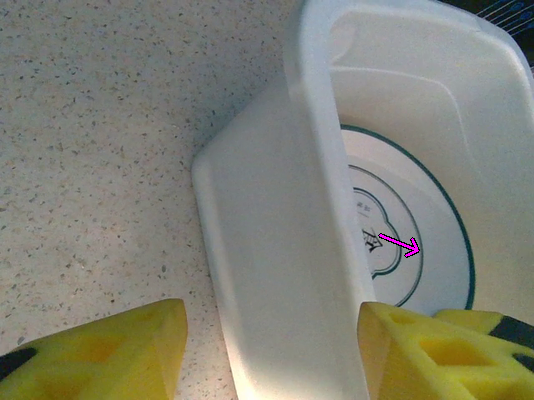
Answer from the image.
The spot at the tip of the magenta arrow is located 19 cm from the end effector's fingertips.
